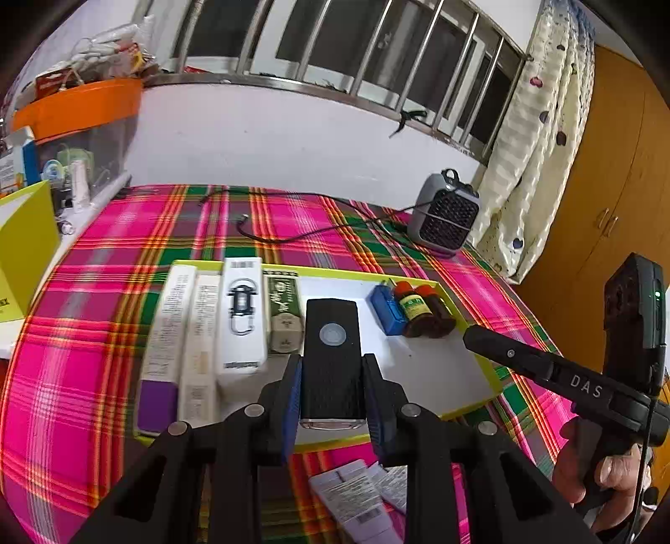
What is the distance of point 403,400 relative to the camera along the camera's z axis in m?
0.08

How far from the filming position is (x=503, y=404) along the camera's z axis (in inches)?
8.41

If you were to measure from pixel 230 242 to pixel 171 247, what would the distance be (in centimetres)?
7.3

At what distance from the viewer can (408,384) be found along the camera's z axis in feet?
0.67

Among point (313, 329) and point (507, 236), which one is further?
point (507, 236)

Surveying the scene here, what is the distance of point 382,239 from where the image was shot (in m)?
0.41

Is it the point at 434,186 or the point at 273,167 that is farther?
the point at 273,167

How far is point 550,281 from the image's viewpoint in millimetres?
818

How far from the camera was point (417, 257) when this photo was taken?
1.322ft

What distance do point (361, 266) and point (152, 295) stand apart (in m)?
0.24

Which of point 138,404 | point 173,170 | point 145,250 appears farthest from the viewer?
point 173,170

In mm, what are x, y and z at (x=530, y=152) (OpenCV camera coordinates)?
(649, -462, 554)

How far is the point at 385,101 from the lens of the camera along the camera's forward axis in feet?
1.91

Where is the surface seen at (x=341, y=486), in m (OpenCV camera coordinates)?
(0.006, 0.119, 0.126)

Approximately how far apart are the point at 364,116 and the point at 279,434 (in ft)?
2.25

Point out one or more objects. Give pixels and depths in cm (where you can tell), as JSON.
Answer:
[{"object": "yellow-rimmed tray", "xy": [472, 404]}, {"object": "boxes", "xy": [243, 314], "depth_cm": 15.9}]

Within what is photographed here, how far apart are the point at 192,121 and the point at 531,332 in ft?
2.60

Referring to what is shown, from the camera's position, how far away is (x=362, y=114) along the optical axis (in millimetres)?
530
